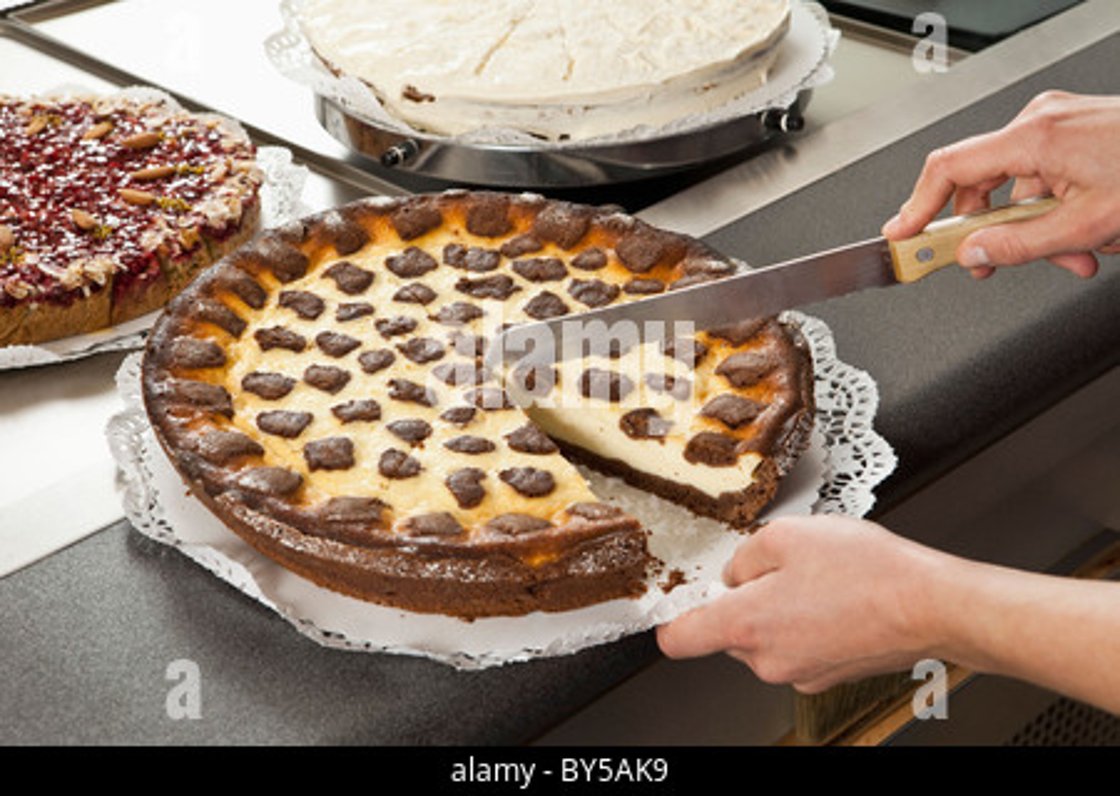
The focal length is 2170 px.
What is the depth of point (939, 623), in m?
0.794
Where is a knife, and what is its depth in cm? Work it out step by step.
Location: (757, 292)
Edges: (489, 356), (1056, 202)
Apparent span = √((1056 - 489)² + (356 - 202)²) = 588 px
Real span ≈ 25.3 cm
Depth = focal length · real span / apparent span = 2170 · 25.3 / 588 = 93.4 cm
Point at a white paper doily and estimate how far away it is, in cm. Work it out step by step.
Location: (533, 635)
Edges: (153, 538), (869, 501)
Apparent span = √((869 - 153)² + (538 - 501)²) = 717 px
Real span ≈ 29.4 cm
Depth = focal length · real span / apparent span = 2170 · 29.4 / 717 = 89.0 cm
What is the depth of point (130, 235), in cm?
106.4
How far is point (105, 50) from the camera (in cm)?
127.7
